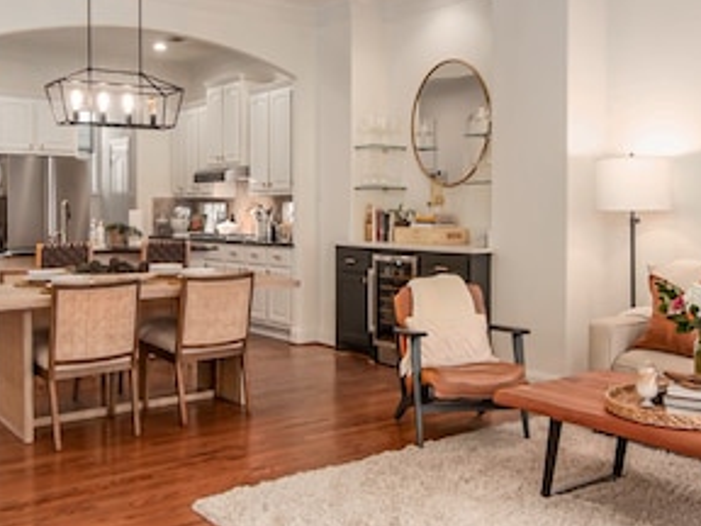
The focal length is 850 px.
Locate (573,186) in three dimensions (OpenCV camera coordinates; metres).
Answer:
(1.44, -0.49, 5.42)

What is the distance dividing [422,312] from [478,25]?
113 inches

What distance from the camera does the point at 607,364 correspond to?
177 inches

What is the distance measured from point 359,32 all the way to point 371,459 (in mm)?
4277

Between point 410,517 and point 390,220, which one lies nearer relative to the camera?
point 410,517

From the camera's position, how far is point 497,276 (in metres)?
5.97

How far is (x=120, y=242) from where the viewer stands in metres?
8.74

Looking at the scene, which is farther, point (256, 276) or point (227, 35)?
point (227, 35)

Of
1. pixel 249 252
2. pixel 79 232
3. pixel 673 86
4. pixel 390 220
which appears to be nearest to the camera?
pixel 673 86

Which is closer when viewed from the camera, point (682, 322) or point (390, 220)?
point (682, 322)

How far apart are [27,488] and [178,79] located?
738cm

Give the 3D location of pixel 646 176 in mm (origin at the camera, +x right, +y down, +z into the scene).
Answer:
(1747, -509, 4943)

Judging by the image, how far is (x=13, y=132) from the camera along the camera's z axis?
31.5ft

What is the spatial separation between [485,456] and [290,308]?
12.7 ft

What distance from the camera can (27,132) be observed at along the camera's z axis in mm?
9720

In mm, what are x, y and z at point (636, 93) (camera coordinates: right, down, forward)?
(1849, -1091, 5411)

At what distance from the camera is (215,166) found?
9.51 metres

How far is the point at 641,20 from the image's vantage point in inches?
211

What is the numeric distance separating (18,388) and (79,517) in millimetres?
1490

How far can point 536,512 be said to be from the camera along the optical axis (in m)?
3.43

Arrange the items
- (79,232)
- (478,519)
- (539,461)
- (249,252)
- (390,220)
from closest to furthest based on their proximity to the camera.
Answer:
(478,519) < (539,461) < (390,220) < (249,252) < (79,232)

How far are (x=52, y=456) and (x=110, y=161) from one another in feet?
22.1

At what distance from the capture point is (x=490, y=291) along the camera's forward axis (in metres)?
6.04
